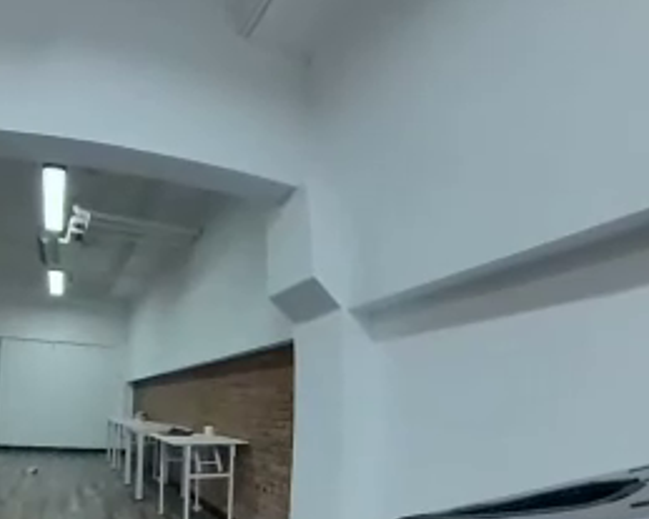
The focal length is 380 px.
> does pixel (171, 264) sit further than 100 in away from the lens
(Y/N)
Y
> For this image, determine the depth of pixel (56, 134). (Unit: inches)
53.4 in
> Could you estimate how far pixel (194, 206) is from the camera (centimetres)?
379.9 cm
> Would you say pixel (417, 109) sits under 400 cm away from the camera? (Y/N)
Y
